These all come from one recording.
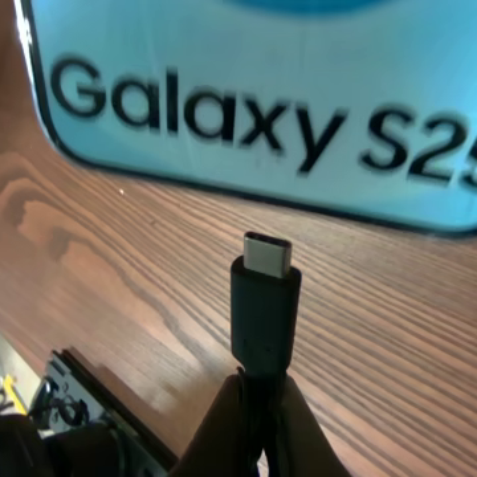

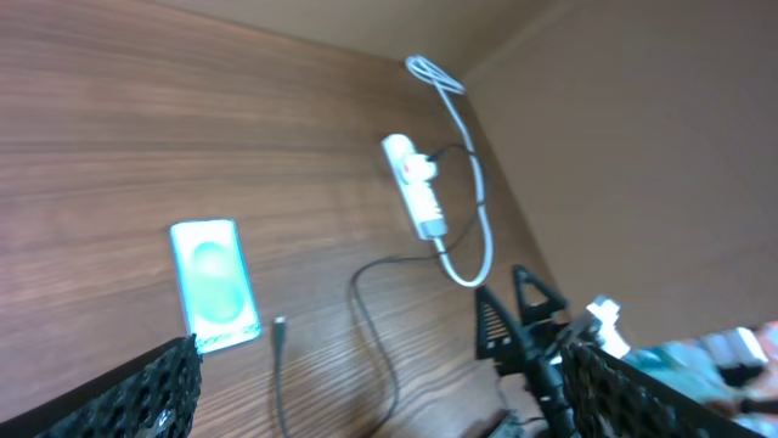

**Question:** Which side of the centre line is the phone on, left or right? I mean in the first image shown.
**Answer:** right

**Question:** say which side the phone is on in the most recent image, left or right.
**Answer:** left

